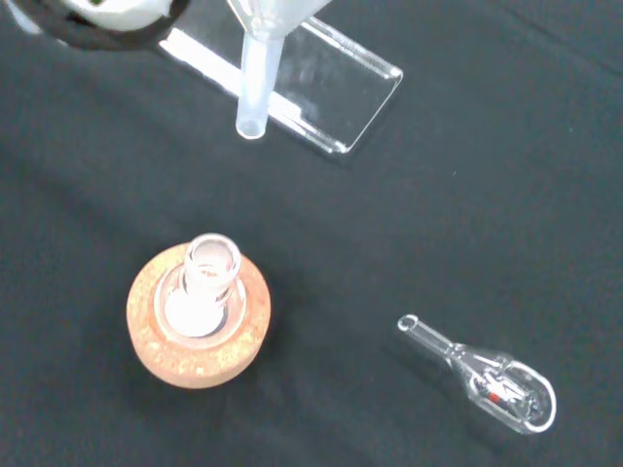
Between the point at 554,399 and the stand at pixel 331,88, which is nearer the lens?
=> Closer: the point at 554,399
